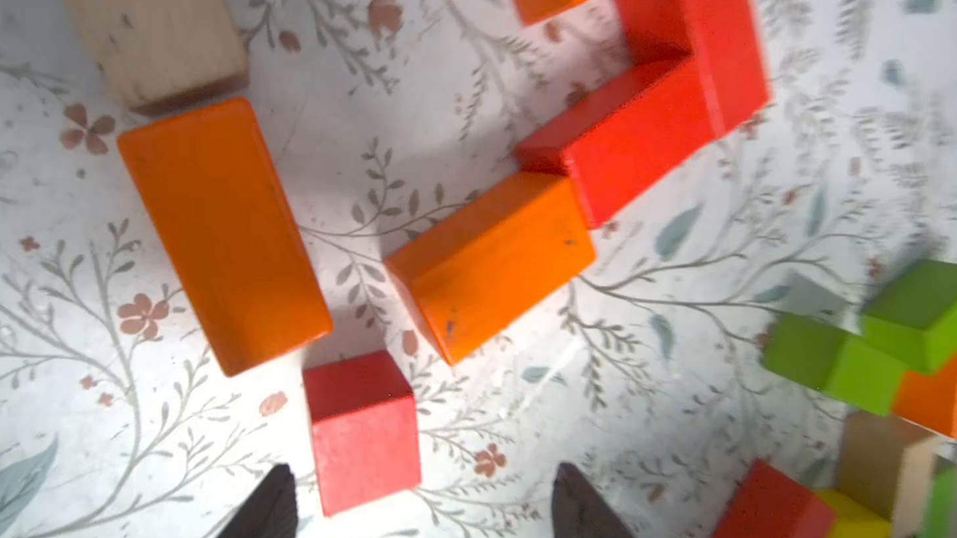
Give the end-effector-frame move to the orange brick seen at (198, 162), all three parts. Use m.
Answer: The move that takes the tool tip to the orange brick seen at (198, 162), in its own frame, is 0.050 m to the left, 0.056 m up and 0.034 m forward.
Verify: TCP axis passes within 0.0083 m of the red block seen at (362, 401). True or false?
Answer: false
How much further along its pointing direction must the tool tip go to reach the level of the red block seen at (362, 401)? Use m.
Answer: The fingertips would draw even with the red block seen at (362, 401) after a forward move of 0.031 m.
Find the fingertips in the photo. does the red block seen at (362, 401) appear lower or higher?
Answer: In the photo, the red block seen at (362, 401) appears higher than the fingertips.
